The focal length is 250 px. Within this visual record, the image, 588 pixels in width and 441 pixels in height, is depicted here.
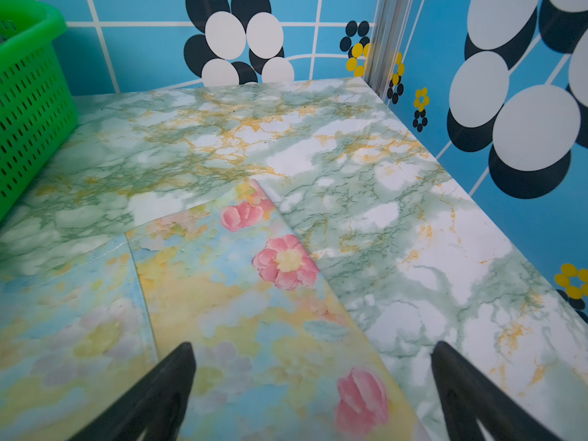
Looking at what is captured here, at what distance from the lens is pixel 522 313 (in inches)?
7.36

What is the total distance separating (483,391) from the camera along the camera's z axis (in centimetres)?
6.5

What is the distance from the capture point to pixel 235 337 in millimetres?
170

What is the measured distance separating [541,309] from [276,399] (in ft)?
0.708

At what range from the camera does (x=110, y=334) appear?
0.168m

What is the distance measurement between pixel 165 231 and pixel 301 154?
0.166 m

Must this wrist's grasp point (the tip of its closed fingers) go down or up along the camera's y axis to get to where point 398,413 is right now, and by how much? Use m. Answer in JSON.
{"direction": "down", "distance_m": 0.060}

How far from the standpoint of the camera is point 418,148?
0.319m

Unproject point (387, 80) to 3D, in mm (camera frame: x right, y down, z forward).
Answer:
(169, -234, 429)

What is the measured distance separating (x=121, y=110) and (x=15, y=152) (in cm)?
14.3

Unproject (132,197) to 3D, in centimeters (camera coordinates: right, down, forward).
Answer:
(-15.3, -2.0, 24.2)

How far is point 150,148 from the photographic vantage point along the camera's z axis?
11.44 inches

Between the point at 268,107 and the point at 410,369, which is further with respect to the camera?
the point at 268,107

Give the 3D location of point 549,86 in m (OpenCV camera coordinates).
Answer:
(0.238, -0.116, 0.213)

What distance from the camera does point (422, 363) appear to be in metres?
0.164

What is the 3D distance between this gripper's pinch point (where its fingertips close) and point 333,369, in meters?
0.079

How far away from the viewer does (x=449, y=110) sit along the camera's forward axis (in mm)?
322

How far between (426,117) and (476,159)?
4.07 inches

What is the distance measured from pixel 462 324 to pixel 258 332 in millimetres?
152

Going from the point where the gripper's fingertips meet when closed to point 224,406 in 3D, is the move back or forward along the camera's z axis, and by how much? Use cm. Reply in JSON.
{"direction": "forward", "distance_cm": 5.2}

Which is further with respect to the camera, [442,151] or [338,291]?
[442,151]

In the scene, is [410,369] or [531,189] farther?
[531,189]

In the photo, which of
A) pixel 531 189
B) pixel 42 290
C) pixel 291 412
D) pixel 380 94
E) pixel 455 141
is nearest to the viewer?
pixel 291 412

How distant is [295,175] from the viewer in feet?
0.897

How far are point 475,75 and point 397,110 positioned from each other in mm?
144

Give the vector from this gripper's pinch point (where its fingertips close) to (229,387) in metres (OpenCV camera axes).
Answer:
(-0.044, 0.046, 0.057)

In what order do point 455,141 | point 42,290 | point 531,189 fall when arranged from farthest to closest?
point 455,141 → point 531,189 → point 42,290
